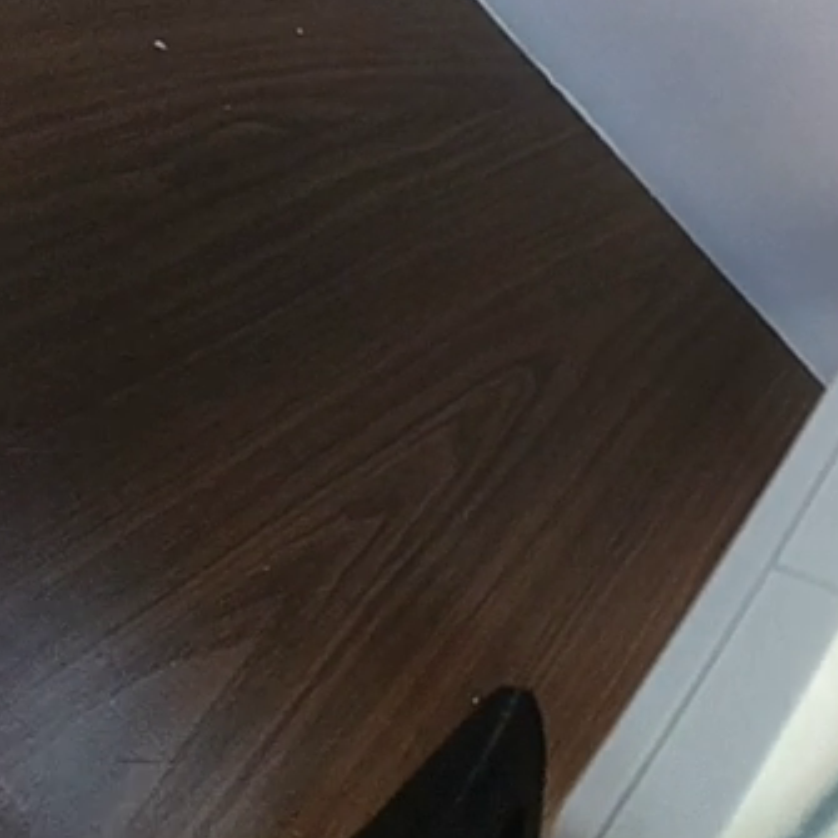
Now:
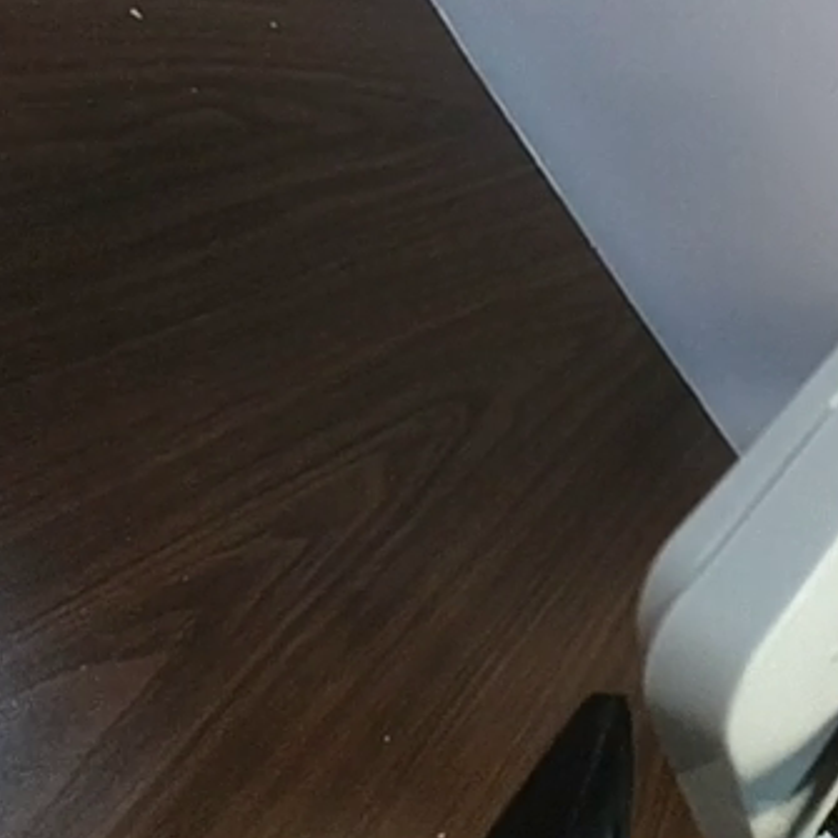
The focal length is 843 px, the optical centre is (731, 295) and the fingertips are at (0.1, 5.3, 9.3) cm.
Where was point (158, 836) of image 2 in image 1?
[258, 812]
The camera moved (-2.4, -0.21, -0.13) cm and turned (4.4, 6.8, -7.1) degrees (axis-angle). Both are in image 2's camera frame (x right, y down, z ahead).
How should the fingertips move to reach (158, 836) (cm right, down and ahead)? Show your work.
Match in image 1: (258, 812)
Lens distortion: too large to triangulate
Estimated depth ≈ 17.1 cm
Right of the camera ≈ -16.7 cm
Down from the camera ≈ 15.8 cm
Offset = (right, down, depth) − fingertips = (-16.7, 15.8, 17.1) − (0.1, 5.3, 9.3) = (-16.8, 10.5, 7.8) cm
Between the fingers? no
